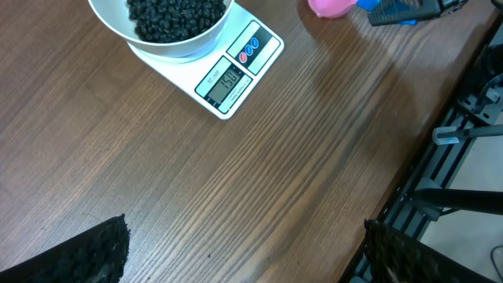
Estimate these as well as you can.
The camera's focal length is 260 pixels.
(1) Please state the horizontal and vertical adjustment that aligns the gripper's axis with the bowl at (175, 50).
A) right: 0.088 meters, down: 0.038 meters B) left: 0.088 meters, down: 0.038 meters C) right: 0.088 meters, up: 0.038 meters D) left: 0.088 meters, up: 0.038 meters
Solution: D
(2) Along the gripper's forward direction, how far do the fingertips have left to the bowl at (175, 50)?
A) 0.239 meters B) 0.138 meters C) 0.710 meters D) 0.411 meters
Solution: A
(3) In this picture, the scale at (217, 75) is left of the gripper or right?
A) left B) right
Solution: A
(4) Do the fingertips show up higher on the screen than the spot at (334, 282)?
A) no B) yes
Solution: B
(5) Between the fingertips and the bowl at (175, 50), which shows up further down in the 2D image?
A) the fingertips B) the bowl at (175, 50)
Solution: A
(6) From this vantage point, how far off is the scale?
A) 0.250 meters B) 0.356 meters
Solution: B
